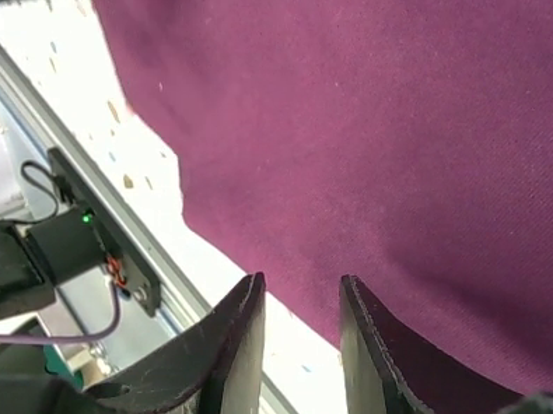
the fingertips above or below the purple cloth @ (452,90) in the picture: below
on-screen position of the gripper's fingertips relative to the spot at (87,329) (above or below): above
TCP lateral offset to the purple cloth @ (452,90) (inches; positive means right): 1.3
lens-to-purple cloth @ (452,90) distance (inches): 4.7
